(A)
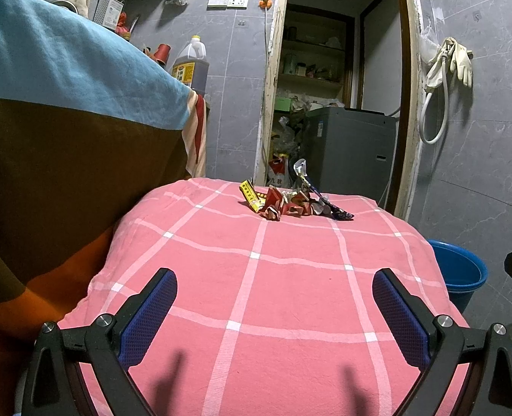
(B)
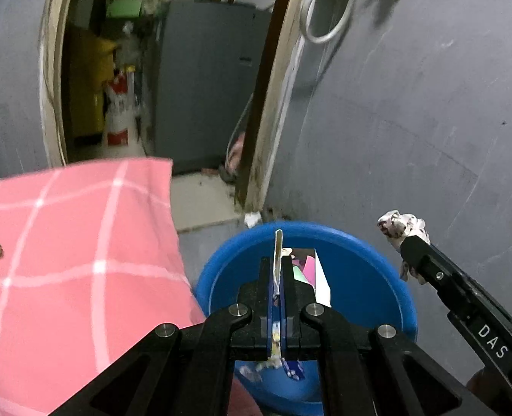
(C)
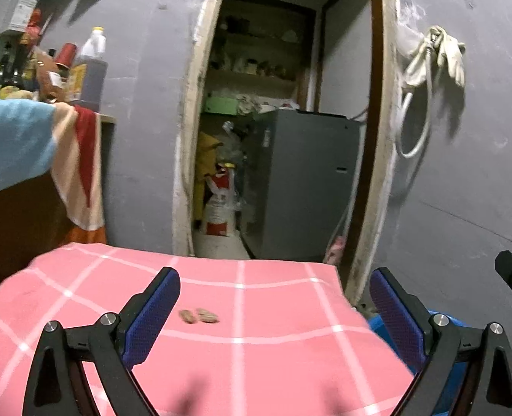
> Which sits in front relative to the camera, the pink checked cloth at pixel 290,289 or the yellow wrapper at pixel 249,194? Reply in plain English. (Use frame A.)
The pink checked cloth, I think.
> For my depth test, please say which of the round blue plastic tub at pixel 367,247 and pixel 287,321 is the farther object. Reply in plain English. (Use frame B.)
The farther one is the round blue plastic tub at pixel 367,247.
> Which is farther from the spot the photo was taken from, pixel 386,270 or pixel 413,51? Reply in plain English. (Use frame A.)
Pixel 413,51, by depth.
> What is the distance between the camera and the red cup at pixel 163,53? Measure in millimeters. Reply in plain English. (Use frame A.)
I'd estimate 722 millimeters.
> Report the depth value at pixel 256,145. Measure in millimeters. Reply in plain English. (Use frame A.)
Roughly 894 millimeters.
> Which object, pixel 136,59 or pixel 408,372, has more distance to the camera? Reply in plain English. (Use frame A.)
Pixel 136,59 is the more distant one.
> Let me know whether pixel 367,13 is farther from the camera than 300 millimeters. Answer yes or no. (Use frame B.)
Yes
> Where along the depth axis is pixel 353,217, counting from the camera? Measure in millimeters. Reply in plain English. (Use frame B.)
Its depth is about 678 millimeters.
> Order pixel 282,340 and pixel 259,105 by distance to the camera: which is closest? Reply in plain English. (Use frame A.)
Pixel 282,340 is nearer the lens.
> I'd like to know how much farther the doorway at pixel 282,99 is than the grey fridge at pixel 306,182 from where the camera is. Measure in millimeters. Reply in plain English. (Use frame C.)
by 723 millimeters
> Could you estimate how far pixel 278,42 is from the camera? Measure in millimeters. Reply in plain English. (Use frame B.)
Approximately 613 millimeters.
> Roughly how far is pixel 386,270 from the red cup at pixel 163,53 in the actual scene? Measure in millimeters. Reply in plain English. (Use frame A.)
Just about 993 millimeters.
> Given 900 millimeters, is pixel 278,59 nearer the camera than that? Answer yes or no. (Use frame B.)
Yes
